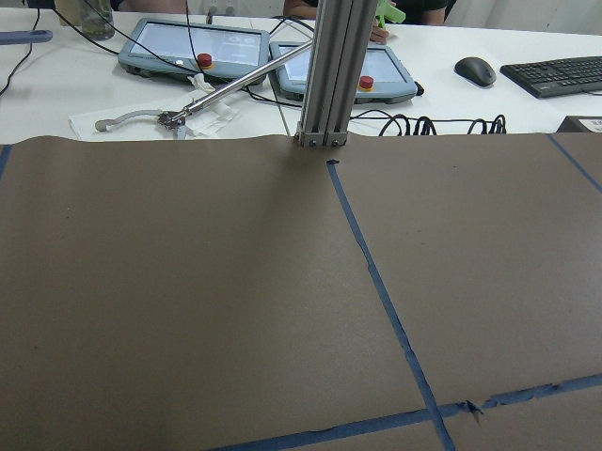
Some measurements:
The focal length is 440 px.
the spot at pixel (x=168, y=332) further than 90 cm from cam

no

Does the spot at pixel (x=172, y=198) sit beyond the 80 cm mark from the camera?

no

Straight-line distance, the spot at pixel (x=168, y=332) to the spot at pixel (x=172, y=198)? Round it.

18 cm

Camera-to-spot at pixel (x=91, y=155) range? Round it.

54 cm

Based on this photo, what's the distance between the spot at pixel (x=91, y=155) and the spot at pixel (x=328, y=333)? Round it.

37 cm

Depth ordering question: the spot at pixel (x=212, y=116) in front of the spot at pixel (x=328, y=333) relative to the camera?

no

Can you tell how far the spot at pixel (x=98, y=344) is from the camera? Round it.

38 cm

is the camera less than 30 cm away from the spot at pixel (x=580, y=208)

no

